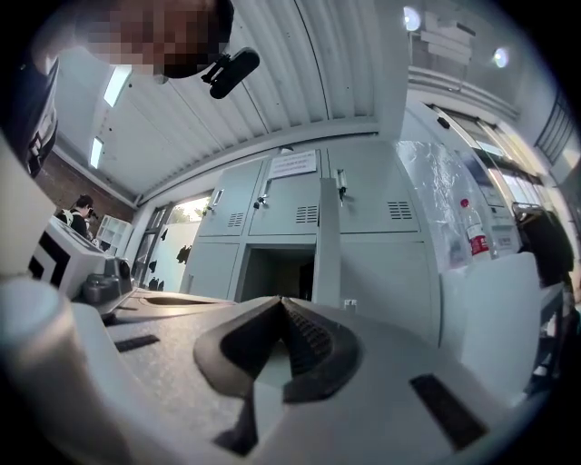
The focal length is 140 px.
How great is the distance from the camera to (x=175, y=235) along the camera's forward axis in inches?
79.39

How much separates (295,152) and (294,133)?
0.967 meters

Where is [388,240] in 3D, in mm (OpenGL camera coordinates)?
(280, -22, -314)

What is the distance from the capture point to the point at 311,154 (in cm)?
55.2

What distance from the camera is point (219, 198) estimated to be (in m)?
0.649

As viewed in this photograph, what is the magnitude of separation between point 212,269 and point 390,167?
0.760m

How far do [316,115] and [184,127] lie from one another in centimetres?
167.8

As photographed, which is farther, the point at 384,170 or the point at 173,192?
the point at 173,192

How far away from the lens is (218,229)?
0.553 m

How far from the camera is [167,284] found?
1607 millimetres

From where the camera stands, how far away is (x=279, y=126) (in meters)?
1.374

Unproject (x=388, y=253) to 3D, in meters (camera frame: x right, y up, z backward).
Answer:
(0.267, -0.057, -0.301)

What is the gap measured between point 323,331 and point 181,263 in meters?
2.231

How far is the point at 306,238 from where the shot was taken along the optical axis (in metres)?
0.401

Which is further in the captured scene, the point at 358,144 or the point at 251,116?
the point at 251,116

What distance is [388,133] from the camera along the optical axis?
999 mm

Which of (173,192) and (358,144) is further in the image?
(173,192)
